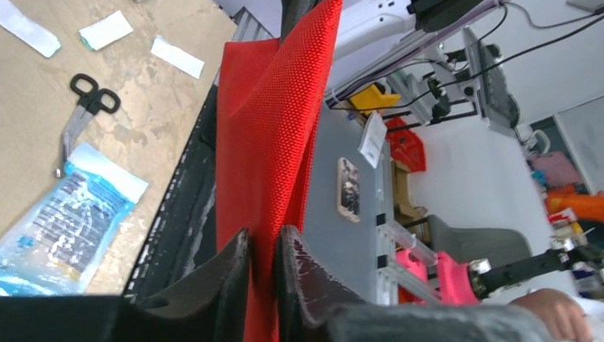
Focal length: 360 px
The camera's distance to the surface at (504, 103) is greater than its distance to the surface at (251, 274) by 63.4 cm.
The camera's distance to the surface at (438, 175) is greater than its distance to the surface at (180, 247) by 253.1 cm.
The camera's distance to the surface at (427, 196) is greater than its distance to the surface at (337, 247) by 222.7 cm.
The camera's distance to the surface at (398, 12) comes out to 48.3 cm.
